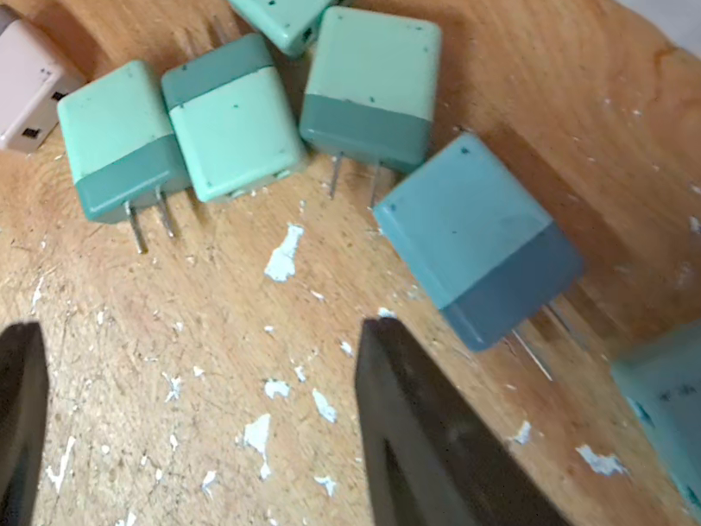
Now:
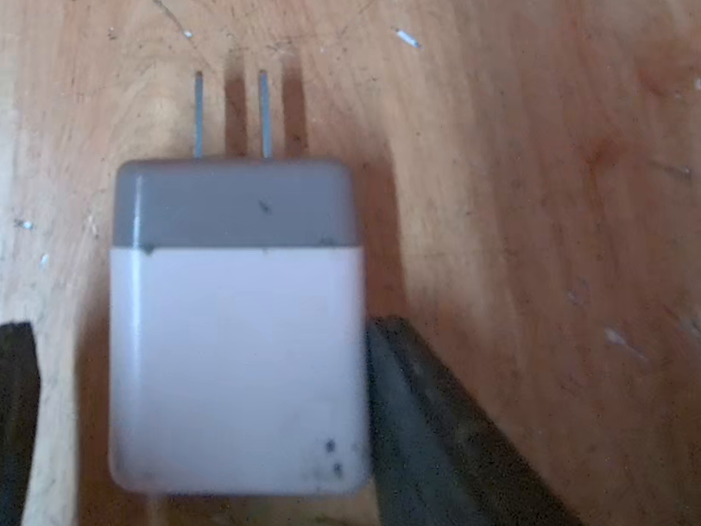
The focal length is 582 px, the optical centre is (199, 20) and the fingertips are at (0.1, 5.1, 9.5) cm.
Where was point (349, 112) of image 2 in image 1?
out of view
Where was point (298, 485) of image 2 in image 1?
[36, 92]
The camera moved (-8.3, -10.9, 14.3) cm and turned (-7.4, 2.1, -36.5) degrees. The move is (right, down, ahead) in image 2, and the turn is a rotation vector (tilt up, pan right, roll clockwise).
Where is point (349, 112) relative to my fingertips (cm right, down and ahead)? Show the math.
In image 1: out of view, so can't triangulate
Estimated depth ≈ 12.5 cm
Right of the camera ≈ 3.2 cm
Down from the camera ≈ 1.8 cm
Offset = (right, down, depth) - fingertips = (3.2, 1.8, 12.5) - (0.1, 5.1, 9.5) = (3.1, -3.3, 3.0) cm
Is that point where the fingertips would close? no
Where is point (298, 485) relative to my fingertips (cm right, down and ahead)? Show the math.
In image 1: (36, 92)
Lens distortion: small
Corrected for the turn = (36, 92) rotated by (7.4, -2.1, 36.5) degrees = (26, -97)
Disparity in y = -97 - 485 = -582 px
Pixels from centre = -97 - 20 = -117 px
Depth = (focal length * move down - pixels from centre * move ahead) / disparity = (582 * (-10.9) - (-117) * 14.3) / (-582) = (-6343.8 - (-1673.1)) / (-582) = -4670.7 / (-582) = 8.0 cm
Right of the camera ≈ 1.4 cm
Down from the camera ≈ 6.0 cm
Offset = (right, down, depth) - fingertips = (1.4, 6.0, 8.0) - (0.1, 5.1, 9.5) = (1.3, 0.9, -1.5) cm
Is that point where the fingertips would close? yes
